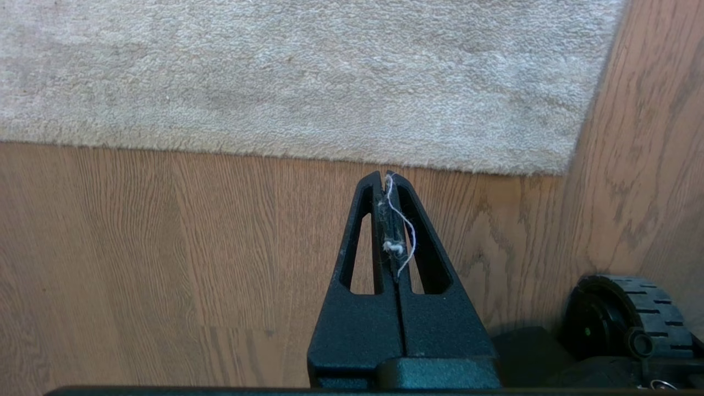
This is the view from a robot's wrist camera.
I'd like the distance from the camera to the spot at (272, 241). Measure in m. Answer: 0.49 m
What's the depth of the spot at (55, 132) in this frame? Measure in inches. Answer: 17 in
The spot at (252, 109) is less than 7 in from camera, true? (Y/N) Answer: N
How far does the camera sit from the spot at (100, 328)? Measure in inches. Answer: 23 in
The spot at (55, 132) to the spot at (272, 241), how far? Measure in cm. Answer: 29 cm
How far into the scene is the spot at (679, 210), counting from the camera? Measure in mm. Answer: 454 mm
